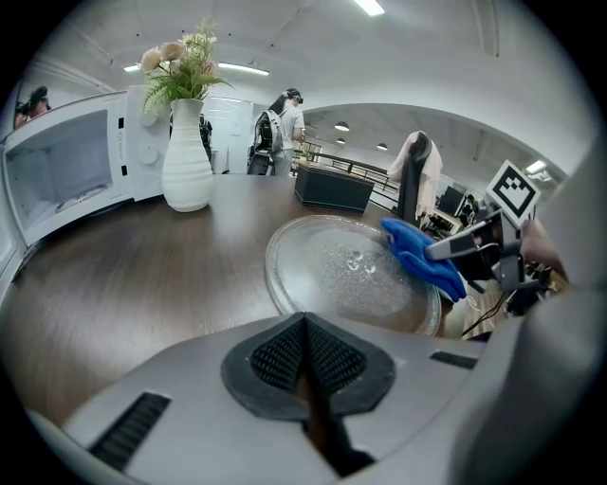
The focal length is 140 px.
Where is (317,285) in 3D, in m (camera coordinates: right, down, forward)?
(0.017, 0.047, 0.150)

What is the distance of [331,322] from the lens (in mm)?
89

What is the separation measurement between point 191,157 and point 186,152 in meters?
0.012

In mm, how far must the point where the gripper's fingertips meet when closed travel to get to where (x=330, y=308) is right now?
36

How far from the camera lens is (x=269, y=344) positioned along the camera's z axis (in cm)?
6.8

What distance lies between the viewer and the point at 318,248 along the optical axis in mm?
204

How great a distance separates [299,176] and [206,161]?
24.9cm

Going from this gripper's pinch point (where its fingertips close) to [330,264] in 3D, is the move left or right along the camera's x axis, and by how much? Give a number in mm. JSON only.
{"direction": "right", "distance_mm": 29}

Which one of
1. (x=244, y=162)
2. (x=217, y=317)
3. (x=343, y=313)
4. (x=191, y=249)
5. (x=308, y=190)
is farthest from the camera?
(x=244, y=162)

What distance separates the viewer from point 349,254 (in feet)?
0.679

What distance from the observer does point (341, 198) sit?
384 mm

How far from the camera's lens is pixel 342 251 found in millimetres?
209

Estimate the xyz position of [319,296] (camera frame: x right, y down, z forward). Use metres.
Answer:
(0.018, 0.055, 0.139)

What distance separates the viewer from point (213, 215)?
9.63 inches

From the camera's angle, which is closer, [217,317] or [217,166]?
[217,317]

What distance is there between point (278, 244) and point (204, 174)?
0.654ft

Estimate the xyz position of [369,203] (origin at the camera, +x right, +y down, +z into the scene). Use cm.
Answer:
(29.3, -17.0, 57.5)

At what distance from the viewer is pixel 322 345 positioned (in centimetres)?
7.9

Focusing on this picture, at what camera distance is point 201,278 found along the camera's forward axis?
13.2 centimetres

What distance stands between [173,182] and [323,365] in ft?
1.040

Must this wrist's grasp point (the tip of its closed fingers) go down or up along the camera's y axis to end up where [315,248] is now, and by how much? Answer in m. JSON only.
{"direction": "up", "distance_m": 0.044}

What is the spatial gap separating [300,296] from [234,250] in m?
0.106

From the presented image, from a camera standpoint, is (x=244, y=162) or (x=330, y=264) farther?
(x=244, y=162)

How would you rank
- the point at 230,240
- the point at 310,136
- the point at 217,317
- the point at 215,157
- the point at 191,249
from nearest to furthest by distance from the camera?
the point at 217,317, the point at 191,249, the point at 230,240, the point at 215,157, the point at 310,136

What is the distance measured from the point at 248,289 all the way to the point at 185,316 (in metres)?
0.064

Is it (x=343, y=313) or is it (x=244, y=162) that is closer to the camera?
(x=343, y=313)

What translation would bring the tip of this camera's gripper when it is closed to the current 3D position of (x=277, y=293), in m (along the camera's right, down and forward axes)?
(-0.032, -0.004, 0.024)
